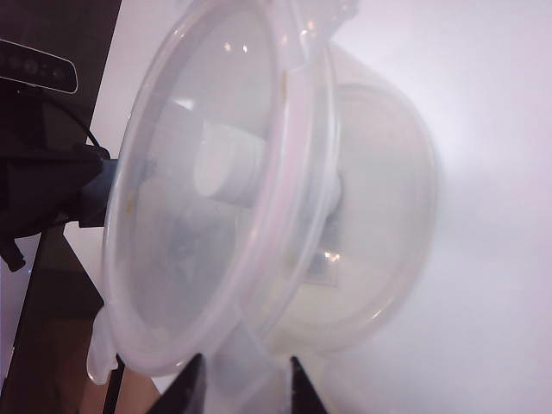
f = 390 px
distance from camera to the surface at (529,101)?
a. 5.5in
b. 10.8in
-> a
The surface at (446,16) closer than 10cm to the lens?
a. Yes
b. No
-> b
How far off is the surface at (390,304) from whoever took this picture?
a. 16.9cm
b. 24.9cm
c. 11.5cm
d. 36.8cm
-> a
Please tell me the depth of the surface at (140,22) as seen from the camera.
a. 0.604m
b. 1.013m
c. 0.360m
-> a
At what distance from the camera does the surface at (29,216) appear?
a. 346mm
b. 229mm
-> b
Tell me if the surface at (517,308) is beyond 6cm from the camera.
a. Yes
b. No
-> a
